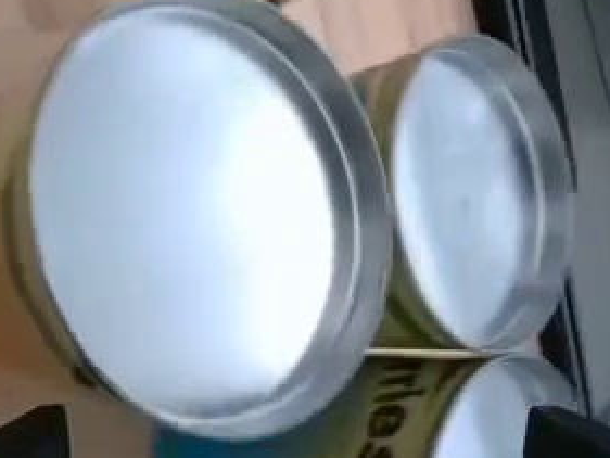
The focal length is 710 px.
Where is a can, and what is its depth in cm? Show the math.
Pixel: (467, 129)
Edges: (455, 40), (482, 352)
Size in the image = √((482 − 455)² + (352 − 40)²) = 313 px
Actual size ≈ 6.6 cm
Distance = focal length × actual size ÷ size in the image = 710 × 6.6 ÷ 313 = 15.0 cm
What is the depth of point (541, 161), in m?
0.168
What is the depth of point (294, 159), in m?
0.121
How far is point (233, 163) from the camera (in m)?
0.112
